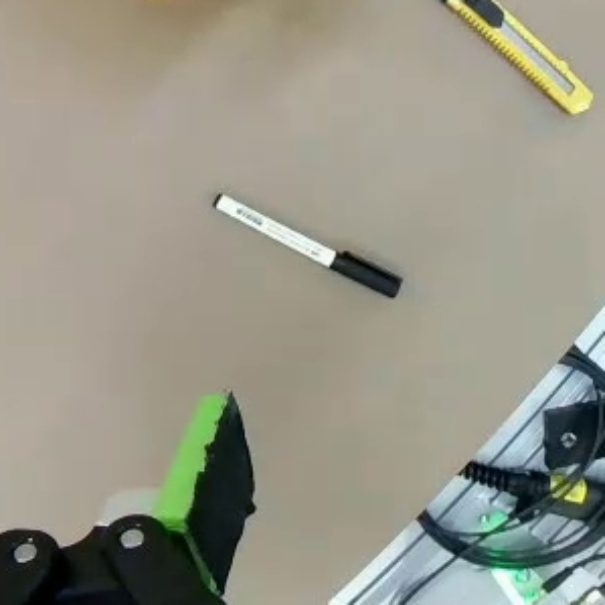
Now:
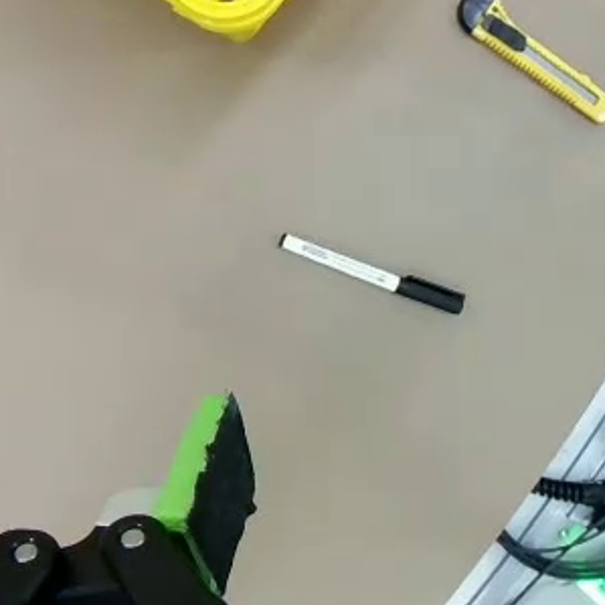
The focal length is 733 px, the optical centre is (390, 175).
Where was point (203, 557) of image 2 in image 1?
on the gripper
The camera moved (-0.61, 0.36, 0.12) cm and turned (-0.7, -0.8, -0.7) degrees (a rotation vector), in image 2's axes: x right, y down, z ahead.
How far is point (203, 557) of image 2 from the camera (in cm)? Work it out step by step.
In image 1: it moves with the camera, so can't triangulate
Depth by eye ≈ 11.0 cm
